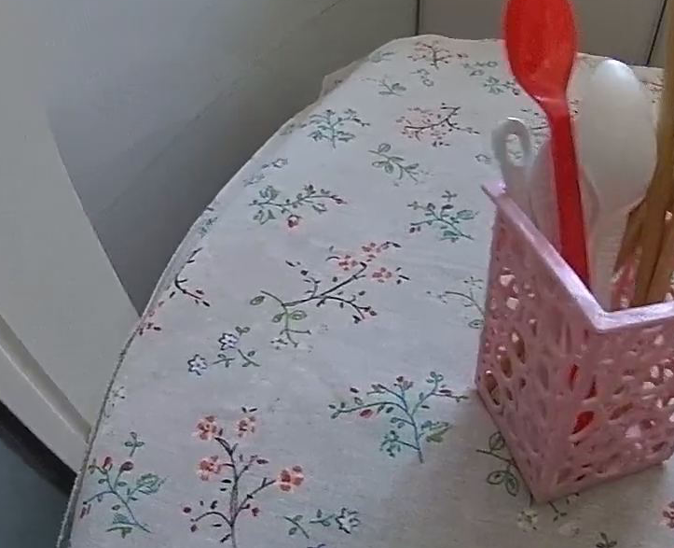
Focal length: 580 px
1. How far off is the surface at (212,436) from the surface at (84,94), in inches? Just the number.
10.3
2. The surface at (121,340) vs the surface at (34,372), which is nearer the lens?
surface at (34,372)
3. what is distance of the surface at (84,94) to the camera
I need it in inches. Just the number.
14.1
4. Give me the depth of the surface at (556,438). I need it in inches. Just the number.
6.9
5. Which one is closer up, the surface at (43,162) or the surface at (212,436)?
surface at (43,162)
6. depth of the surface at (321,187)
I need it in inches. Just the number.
13.5
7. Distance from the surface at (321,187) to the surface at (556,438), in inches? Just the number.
8.4
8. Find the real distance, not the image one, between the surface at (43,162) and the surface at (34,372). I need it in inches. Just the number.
3.1
